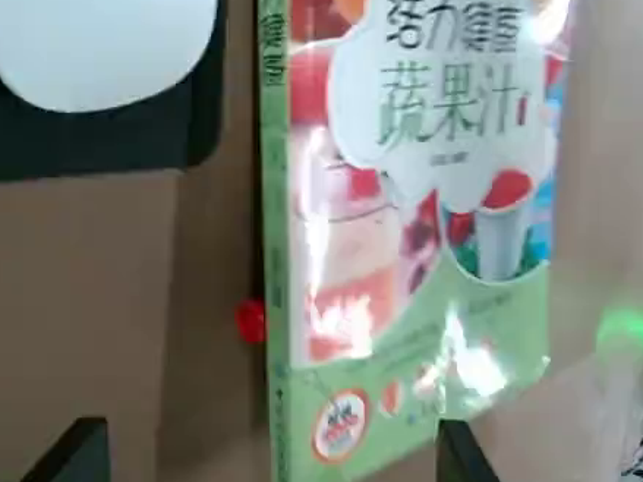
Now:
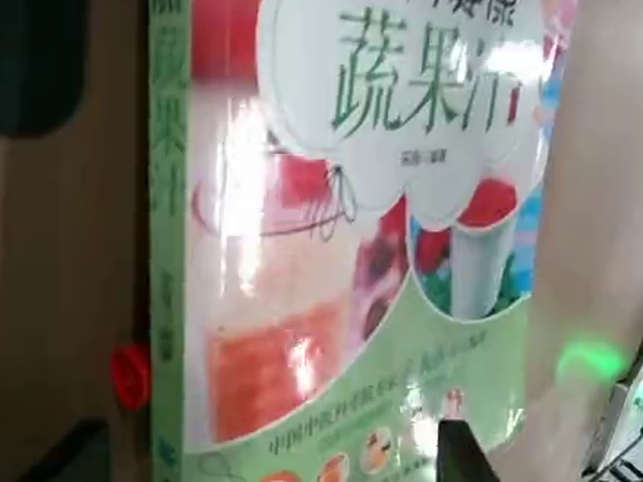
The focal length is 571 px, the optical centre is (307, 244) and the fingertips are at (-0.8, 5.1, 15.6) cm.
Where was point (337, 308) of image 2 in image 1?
[388, 272]
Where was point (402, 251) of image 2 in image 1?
[435, 229]
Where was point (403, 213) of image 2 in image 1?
[435, 200]
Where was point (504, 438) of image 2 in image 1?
[535, 381]
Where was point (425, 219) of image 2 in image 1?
[453, 204]
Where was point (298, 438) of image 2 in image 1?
[364, 365]
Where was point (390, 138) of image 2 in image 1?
[421, 147]
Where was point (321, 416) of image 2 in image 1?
[381, 350]
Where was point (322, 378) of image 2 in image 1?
[381, 323]
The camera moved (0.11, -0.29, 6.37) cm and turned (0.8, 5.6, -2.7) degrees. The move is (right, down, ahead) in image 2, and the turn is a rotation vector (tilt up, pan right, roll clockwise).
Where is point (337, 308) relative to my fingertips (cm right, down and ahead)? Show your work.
Match in image 1: (388, 272)
Lens distortion: small
Without the rotation = (388, 272) rotated by (-0.8, -5.6, 2.7) degrees = (330, 282)
Parallax in y = 282 - 308 = -26 px
Pixels from centre = 282 - 244 = 38 px
Depth = (focal length · move down - pixels from centre · move ahead) / parallax = (571 · (-0.29) - 38 · 6.37) / (-26) = (-165.59 - 242.06) / (-26) = -407.65 / (-26) = 15.7 cm
Right of the camera = (x - centre x) · depth / focal length = (337 - 307) · 15.7 / 571 = 0.8 cm
Down from the camera = (y - centre y) · depth / focal length = (308 - 244) · 15.7 / 571 = 1.8 cm
Offset = (right, down, depth) - fingertips = (0.8, 1.8, 15.7) - (-0.8, 5.1, 15.6) = (1.6, -3.3, 0.1) cm
Is that point where the fingertips would close? no
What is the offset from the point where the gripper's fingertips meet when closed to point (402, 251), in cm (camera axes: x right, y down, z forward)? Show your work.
Match in image 1: (435, 229)
Lens distortion: small
Without the rotation = (435, 229) rotated by (-0.8, -5.6, 2.7) degrees = (378, 242)
Parallax in x = 378 - 402 = -24 px
Pixels from centre = 378 - 307 = 71 px
Depth = (focal length · move right - pixels from centre · move ahead) / parallax = (571 · 0.11 - 71 · 6.37) / (-24) = (62.81 - 452.27) / (-24) = -389.46 / (-24) = 16.2 cm
Right of the camera = (x - centre x) · depth / focal length = (402 - 307) · 16.2 / 571 = 2.7 cm
Down from the camera = (y - centre y) · depth / focal length = (251 - 244) · 16.2 / 571 = 0.2 cm
Offset = (right, down, depth) - fingertips = (2.7, 0.2, 16.2) - (-0.8, 5.1, 15.6) = (3.5, -4.9, 0.6) cm
Is that point where the fingertips would close? no
